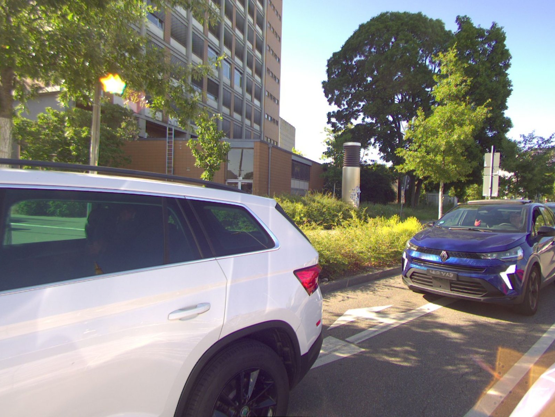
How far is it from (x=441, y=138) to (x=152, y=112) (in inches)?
345

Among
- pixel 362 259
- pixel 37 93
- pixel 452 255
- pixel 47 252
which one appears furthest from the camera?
pixel 362 259

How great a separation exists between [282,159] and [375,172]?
19.7m

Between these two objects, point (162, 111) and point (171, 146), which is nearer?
point (162, 111)

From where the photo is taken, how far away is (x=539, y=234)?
532 cm

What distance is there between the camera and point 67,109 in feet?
15.4

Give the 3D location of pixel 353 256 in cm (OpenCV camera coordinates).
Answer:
(164, 98, 740)

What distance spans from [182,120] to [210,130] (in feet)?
43.4

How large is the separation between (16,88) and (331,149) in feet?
65.6

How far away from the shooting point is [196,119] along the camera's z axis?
16.1ft

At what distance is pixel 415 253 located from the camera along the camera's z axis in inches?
210

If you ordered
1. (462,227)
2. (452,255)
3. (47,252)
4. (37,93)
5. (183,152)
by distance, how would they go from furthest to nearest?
1. (183,152)
2. (462,227)
3. (452,255)
4. (37,93)
5. (47,252)

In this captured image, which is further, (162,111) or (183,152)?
(183,152)

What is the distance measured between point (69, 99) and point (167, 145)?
20516 mm

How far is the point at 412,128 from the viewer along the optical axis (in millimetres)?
11339

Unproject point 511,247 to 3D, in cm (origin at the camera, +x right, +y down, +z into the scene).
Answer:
(313, 51, 462)

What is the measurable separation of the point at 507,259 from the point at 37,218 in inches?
202

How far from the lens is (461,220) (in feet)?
22.7

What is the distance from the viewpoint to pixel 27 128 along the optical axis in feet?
65.4

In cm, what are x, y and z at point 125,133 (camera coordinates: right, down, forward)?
(-932, -442, 2102)

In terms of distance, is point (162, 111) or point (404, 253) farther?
point (404, 253)

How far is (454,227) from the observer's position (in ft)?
18.9

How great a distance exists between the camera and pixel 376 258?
7.96 metres
